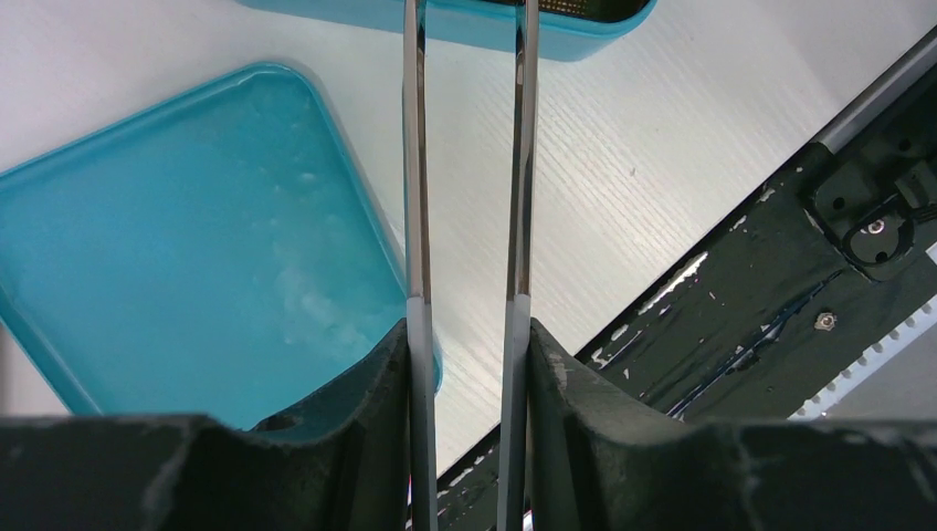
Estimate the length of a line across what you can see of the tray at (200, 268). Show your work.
True span ~ 19.0 cm
Edges: (22, 345), (366, 194)
Span in pixels = sqrt((366 - 22)**2 + (345 - 194)**2) = 376 px
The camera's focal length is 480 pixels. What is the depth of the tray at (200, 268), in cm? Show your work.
Distance = focal length * true span / span in pixels = 480 * 19.0 / 376 = 24.3 cm
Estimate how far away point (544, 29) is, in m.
0.171
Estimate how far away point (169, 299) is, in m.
0.239
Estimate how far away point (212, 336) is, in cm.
24.5
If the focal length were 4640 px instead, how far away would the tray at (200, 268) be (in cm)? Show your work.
Distance = focal length * true span / span in pixels = 4640 * 19.0 / 376 = 234.5 cm
